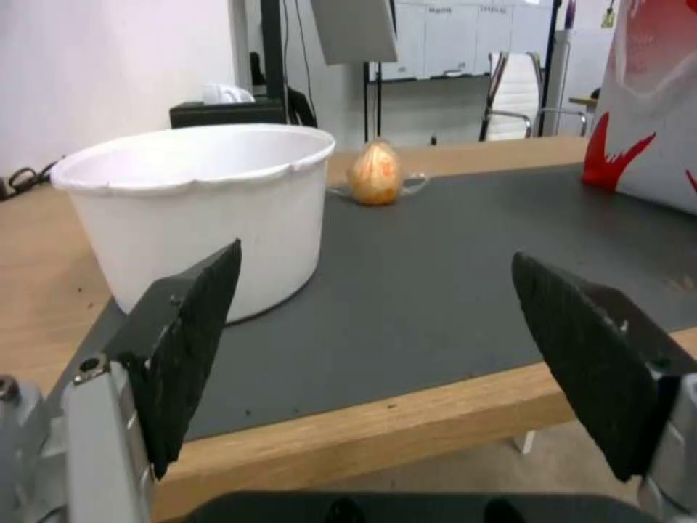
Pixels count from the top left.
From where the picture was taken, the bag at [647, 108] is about 17.1 inches away.
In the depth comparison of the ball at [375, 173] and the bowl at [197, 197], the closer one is the bowl.
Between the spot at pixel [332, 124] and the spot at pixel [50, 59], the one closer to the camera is the spot at pixel [50, 59].
